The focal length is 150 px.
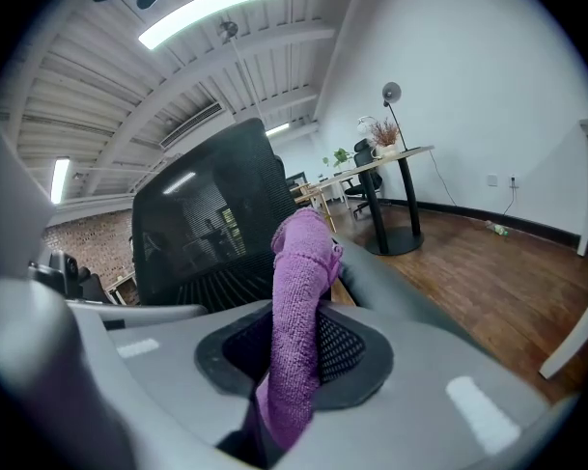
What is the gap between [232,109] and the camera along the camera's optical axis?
235.9 cm

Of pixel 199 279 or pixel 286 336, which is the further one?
pixel 199 279

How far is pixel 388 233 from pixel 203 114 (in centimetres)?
334.7

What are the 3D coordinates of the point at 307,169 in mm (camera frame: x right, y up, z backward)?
(440, 2150, -4496)

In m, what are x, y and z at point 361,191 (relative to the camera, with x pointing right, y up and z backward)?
(1.087, 0.694, -2.158)

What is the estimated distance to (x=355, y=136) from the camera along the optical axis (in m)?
2.235

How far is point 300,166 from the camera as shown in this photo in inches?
175.64

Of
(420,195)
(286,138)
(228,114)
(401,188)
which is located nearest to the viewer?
(420,195)

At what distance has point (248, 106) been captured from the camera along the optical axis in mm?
2489

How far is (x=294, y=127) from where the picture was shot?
3.926m

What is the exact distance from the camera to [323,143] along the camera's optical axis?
3787mm

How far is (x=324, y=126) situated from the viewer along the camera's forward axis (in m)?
3.194

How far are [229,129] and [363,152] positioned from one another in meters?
2.542

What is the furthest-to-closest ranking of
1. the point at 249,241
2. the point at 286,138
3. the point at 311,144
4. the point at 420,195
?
the point at 311,144 → the point at 286,138 → the point at 420,195 → the point at 249,241

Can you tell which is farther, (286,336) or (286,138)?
(286,138)

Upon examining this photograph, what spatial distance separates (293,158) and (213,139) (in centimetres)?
464.3

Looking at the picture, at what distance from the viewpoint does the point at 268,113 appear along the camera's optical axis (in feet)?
8.556

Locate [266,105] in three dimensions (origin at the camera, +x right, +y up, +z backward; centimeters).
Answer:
(-59.8, 280.7, -249.7)

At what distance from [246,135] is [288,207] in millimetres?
215

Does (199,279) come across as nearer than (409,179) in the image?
Yes

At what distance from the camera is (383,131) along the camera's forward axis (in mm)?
748

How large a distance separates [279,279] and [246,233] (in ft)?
0.672

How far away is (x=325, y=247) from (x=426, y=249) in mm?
1308
